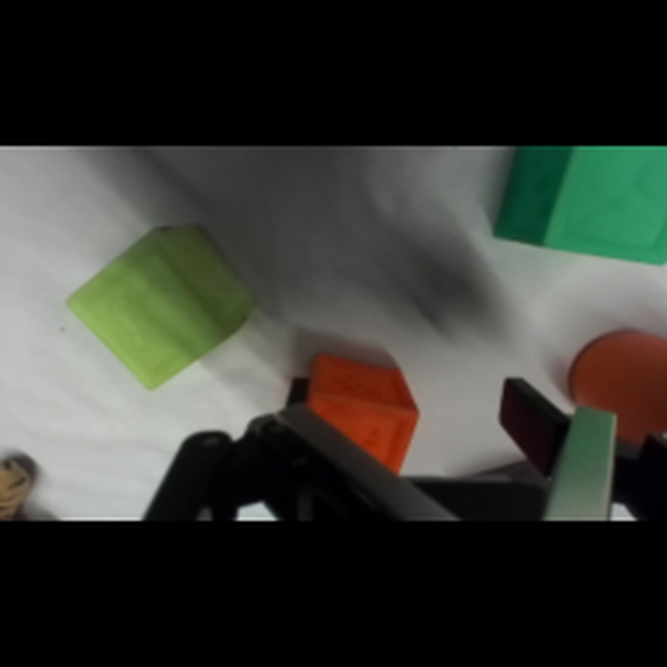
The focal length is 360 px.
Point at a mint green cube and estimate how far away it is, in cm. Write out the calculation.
Position in the image: (171, 296)
Opposite edges: (126, 256), (205, 357)
Size in the image = sqrt((205 - 126)^2 + (357 - 256)^2) = 128 px
Real size: about 5.4 cm
Distance = focal length * real size / size in the image = 360 * 5.4 / 128 = 15.2 cm
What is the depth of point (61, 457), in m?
0.24
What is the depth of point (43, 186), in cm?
19.0
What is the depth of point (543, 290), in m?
0.21
